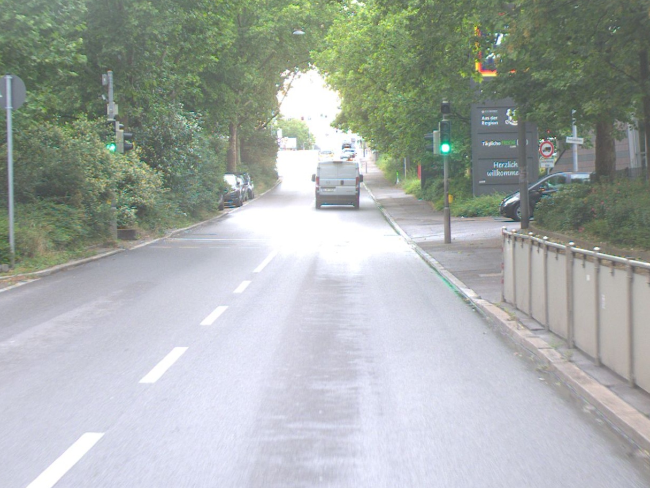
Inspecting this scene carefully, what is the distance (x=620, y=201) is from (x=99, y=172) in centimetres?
1210

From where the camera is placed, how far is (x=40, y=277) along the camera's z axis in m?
28.5

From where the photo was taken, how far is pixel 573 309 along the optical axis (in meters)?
17.2

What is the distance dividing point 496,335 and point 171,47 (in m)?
35.7

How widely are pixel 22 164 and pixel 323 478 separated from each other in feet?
80.9

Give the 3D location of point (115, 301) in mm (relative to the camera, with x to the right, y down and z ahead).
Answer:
(-2732, 743, 23966)

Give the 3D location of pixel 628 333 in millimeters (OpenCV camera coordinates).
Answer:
(2263, 660, 13620)

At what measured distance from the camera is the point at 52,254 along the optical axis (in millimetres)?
31513

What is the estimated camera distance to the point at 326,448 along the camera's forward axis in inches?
423

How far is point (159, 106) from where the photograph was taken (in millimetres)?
57707

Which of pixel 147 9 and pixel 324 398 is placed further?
pixel 147 9

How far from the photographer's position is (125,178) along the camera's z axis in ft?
131

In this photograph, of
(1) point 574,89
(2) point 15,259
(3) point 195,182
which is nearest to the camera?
(2) point 15,259

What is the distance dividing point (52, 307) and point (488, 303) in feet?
18.4

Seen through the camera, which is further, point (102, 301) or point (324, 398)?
point (102, 301)

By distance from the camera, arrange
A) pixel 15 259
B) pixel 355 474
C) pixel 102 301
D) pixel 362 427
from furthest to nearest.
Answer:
pixel 15 259
pixel 102 301
pixel 362 427
pixel 355 474

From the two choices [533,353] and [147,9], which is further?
[147,9]

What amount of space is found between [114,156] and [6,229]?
31.9 feet

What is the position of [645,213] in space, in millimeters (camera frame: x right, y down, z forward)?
(6319, -600, 35974)

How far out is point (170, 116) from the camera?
59475mm

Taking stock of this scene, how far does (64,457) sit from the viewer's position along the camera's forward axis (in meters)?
10.2

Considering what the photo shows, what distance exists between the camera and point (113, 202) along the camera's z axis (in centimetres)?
3951

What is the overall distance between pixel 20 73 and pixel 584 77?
15908 mm
